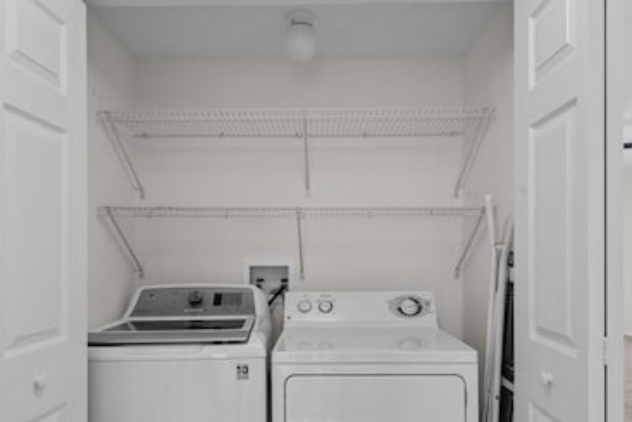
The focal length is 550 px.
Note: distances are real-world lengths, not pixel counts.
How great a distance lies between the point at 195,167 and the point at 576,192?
192 cm

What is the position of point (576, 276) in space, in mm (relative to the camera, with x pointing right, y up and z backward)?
(619, -160, -1313)

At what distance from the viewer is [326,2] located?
1.95 meters

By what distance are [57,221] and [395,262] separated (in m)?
1.67

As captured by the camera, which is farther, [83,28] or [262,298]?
[262,298]

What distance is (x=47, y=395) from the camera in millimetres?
1431

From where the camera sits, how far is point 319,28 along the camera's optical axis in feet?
8.32

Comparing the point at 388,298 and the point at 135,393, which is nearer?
the point at 135,393

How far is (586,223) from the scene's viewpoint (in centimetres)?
126

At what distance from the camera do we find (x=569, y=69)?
4.56 ft

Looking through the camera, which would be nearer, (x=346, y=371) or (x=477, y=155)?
(x=346, y=371)

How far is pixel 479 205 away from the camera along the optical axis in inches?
99.2

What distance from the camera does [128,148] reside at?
8.70 ft

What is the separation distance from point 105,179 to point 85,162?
70 cm

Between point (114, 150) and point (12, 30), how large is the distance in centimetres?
116

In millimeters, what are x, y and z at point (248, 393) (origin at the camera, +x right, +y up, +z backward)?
(-223, -607, -1767)

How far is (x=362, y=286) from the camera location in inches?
108

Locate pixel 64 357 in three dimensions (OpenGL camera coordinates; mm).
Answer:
(-722, -422, -1534)

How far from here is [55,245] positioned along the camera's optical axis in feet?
5.03

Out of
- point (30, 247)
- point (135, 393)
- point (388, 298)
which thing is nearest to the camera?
point (30, 247)

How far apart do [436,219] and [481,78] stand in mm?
686

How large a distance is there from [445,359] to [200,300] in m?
1.18

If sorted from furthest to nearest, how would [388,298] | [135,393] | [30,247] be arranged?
[388,298] → [135,393] → [30,247]
